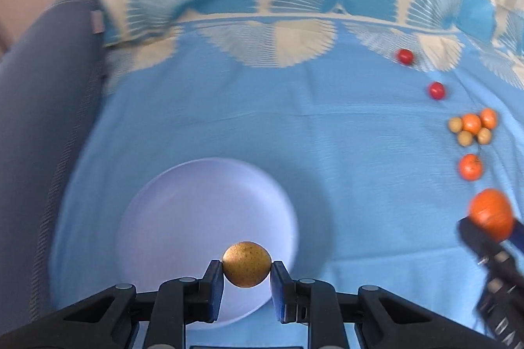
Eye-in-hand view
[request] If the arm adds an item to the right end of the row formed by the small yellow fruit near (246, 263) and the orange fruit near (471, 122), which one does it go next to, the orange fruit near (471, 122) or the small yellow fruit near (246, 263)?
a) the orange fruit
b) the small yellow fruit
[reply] a)
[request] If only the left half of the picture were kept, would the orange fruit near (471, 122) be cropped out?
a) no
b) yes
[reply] b)
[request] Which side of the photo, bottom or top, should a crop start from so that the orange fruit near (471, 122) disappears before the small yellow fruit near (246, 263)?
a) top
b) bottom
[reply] a)
